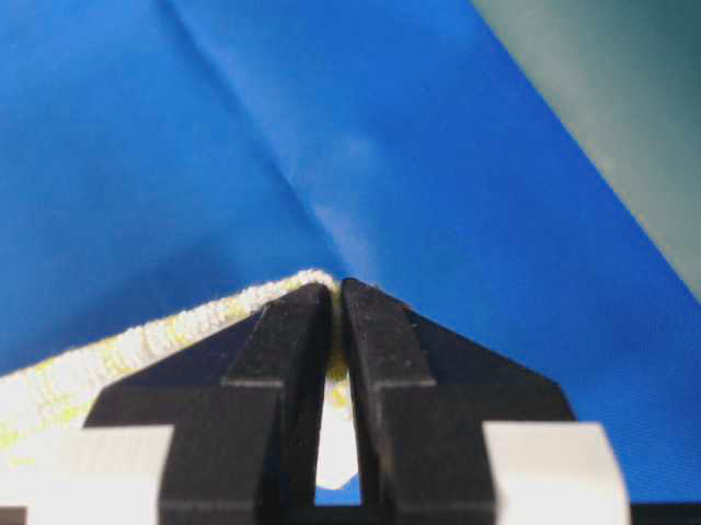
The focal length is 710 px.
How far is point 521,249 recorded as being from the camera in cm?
31.2

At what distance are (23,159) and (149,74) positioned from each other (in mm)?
72

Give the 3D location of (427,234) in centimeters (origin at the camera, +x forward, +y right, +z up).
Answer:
(31.6, 3.6, 1.7)

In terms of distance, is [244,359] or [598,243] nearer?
[244,359]

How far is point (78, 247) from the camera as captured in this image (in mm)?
320

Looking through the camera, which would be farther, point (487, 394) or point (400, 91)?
point (400, 91)

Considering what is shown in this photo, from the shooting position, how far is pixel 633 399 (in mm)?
289

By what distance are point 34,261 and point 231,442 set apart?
277 mm

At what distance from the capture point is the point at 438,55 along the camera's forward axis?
0.35 meters

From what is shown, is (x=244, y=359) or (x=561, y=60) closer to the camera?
(x=244, y=359)

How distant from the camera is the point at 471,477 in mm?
70

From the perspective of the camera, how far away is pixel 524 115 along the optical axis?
0.34 metres

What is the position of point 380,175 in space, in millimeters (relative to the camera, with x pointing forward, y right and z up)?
(327, 16, 45)

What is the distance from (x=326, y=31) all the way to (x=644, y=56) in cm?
15.6

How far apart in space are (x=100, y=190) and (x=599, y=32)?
0.25 meters

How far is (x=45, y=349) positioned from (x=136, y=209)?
0.240ft

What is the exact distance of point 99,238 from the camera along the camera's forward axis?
1.053 ft

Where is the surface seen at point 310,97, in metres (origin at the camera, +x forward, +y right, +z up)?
(0.343, -0.017, 0.084)

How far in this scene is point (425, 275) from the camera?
310mm

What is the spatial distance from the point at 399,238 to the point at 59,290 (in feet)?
0.50

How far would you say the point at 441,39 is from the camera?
352 millimetres
